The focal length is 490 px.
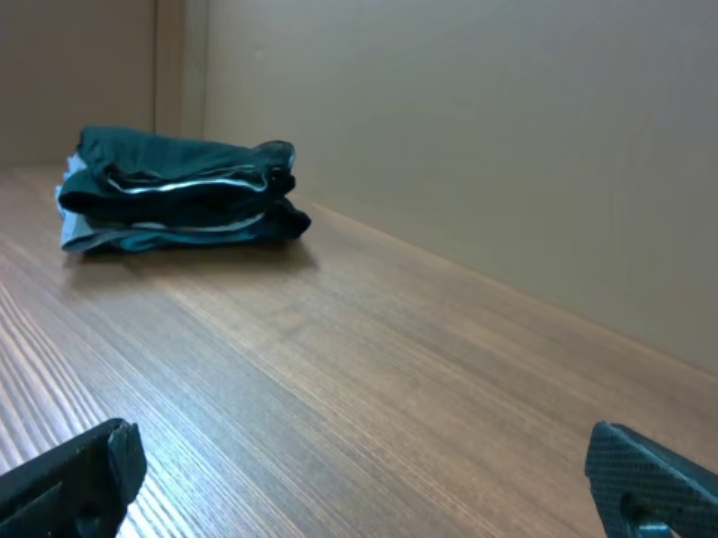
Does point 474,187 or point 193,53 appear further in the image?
point 193,53

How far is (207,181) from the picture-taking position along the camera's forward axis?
55.5cm

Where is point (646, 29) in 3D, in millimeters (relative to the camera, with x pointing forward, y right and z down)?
(488, 296, -247)

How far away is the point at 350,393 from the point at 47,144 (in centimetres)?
76.0

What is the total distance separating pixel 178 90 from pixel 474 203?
0.672 metres

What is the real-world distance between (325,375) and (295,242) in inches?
11.87

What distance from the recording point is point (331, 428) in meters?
0.367

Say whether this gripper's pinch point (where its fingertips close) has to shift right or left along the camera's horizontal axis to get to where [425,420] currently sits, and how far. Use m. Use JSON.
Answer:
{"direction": "right", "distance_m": 0.052}

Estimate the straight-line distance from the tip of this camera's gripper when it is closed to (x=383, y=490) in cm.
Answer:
25.3

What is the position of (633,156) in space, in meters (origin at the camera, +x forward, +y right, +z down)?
(0.525, 0.302, -0.124)

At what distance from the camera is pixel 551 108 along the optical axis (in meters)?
0.571

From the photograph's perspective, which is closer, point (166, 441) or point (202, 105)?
point (166, 441)

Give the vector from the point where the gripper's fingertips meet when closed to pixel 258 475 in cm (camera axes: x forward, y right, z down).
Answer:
(22.3, -6.7, 10.1)

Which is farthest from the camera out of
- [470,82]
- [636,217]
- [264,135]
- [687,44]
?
[264,135]

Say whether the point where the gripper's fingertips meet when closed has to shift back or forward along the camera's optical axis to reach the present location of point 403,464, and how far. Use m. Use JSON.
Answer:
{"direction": "forward", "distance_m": 0.250}

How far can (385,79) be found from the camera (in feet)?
2.350

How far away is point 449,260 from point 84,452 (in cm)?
65.7

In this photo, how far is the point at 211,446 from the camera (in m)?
0.334

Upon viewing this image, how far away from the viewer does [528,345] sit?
20.50 inches

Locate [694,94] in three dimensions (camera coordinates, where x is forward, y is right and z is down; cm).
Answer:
(47.5, 33.7, -17.5)

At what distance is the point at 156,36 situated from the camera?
90.9cm

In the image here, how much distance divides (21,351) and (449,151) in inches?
21.25

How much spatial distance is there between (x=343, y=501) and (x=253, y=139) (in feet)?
2.576

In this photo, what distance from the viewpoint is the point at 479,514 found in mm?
314

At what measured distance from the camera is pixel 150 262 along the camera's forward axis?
1.853 feet

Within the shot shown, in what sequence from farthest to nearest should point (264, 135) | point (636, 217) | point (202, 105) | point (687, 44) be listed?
point (202, 105)
point (264, 135)
point (636, 217)
point (687, 44)

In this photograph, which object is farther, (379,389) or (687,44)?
(687,44)
